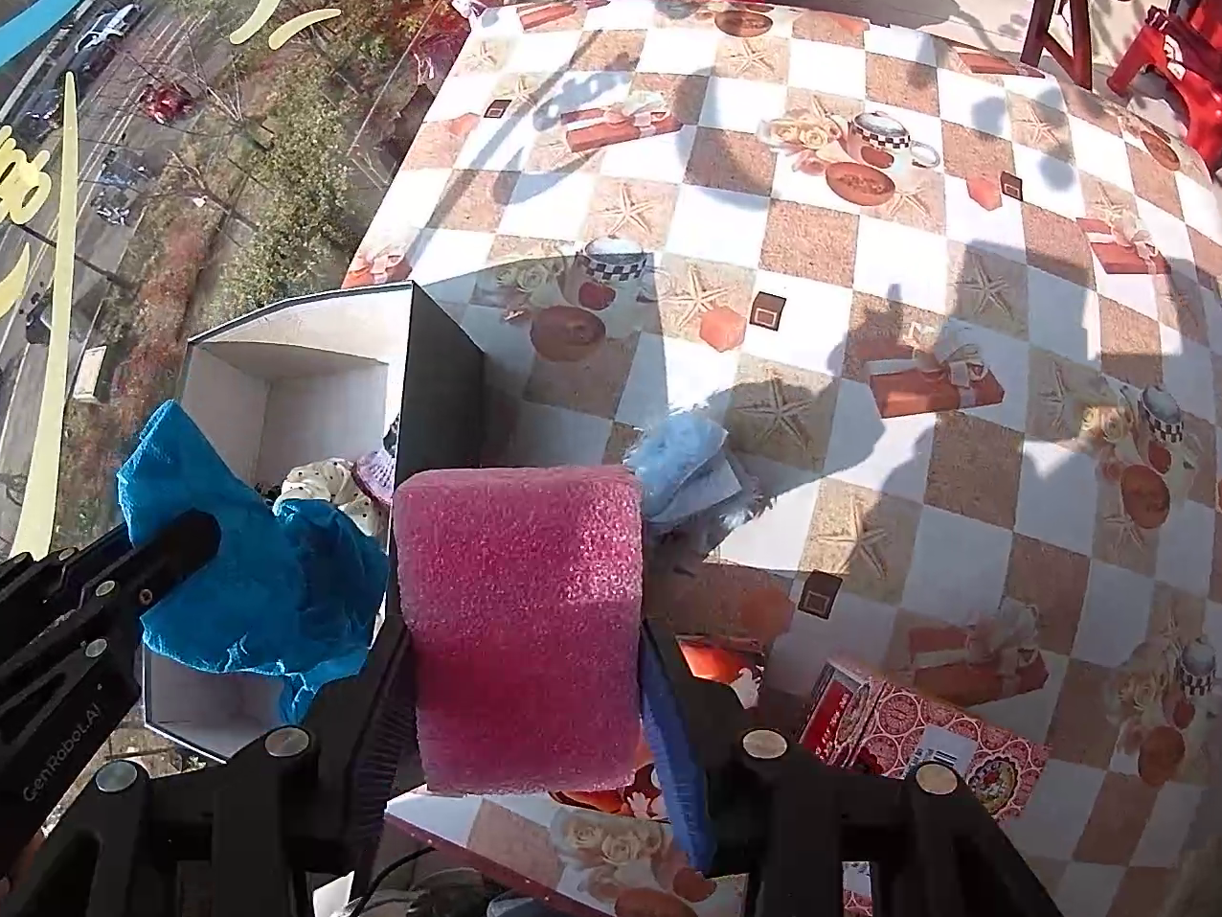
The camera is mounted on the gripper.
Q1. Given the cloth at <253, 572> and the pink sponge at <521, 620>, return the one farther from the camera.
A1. the cloth

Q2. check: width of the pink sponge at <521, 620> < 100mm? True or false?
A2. true

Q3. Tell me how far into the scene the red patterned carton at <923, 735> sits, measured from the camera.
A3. approx. 143mm

